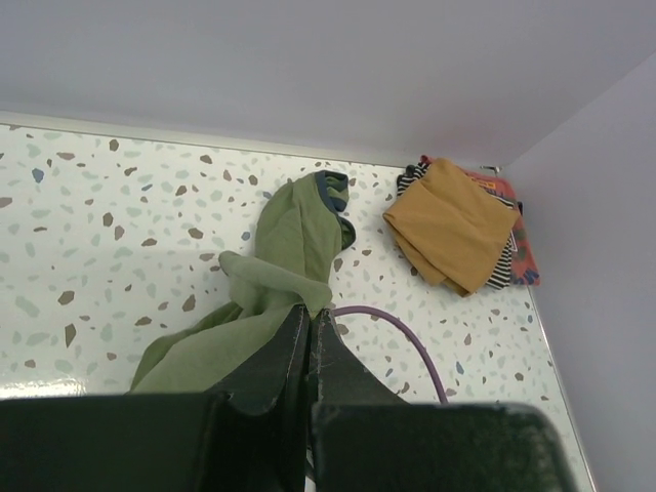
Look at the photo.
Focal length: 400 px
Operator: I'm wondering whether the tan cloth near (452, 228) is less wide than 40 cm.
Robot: yep
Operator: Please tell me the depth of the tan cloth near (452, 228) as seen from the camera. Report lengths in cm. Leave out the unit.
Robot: 65.2
